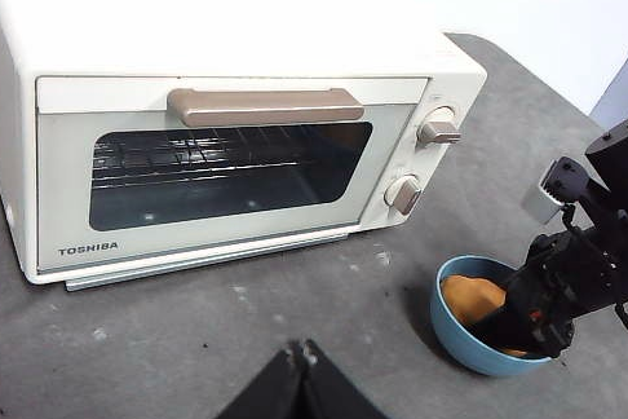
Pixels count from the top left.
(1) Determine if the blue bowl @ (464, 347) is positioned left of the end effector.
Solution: No.
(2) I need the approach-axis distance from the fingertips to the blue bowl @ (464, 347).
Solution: Around 328 mm.
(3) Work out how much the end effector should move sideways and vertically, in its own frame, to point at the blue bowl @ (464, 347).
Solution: 138 mm to the right, then 186 mm down.
